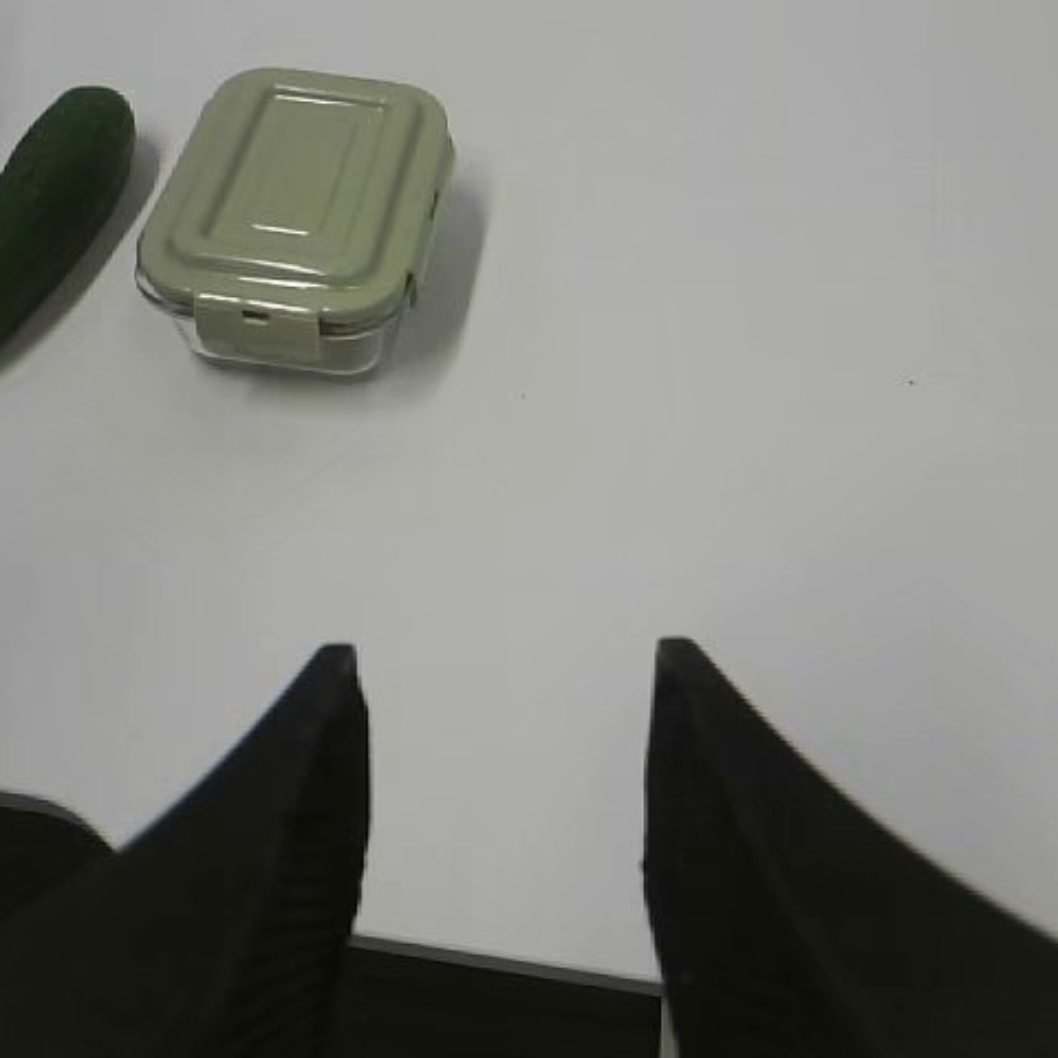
A grasp on the lunch box at column 298, row 214 requires a jaw opening of about 0.11 m.
The depth of the lunch box at column 298, row 214 is 0.42 m.
